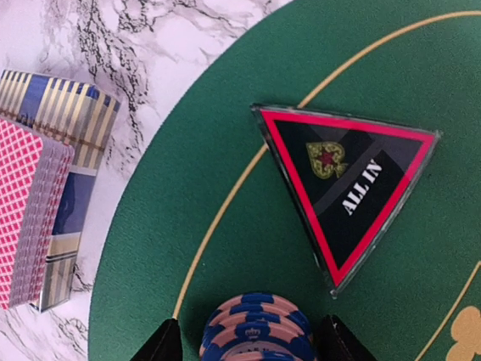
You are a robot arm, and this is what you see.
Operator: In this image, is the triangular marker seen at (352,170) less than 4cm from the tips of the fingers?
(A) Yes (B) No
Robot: B
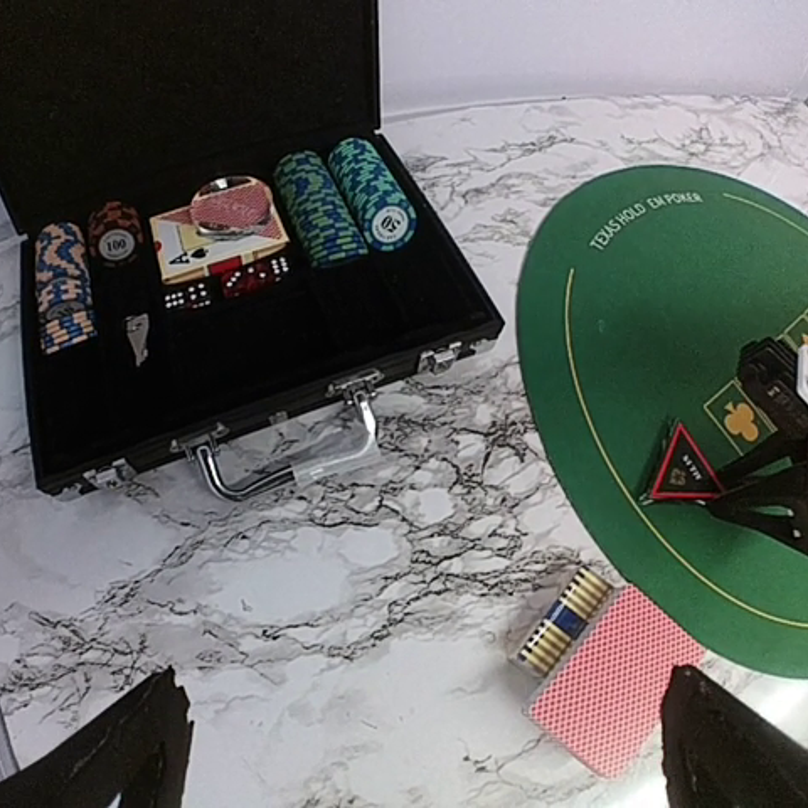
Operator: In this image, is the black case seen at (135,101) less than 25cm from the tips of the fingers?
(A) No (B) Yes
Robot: A
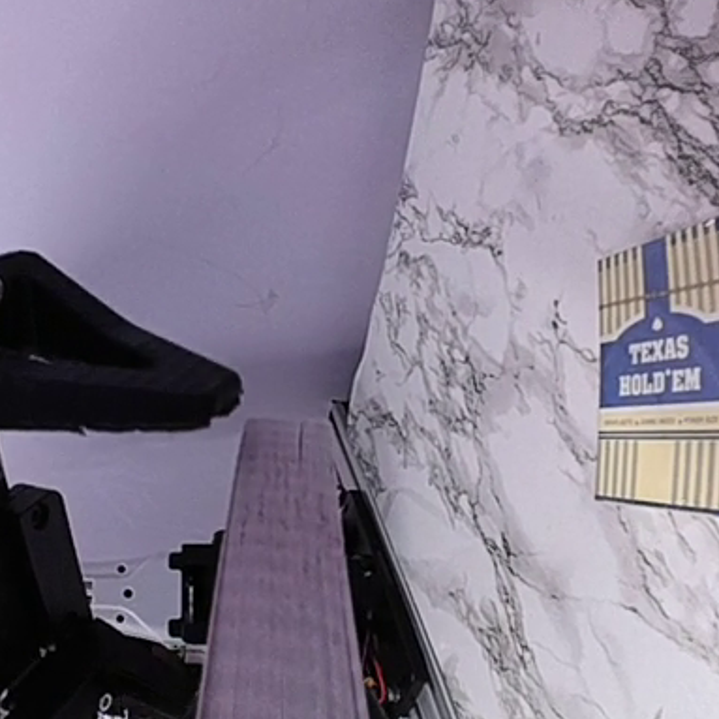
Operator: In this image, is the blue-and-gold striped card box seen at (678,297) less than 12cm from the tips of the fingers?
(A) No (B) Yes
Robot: A
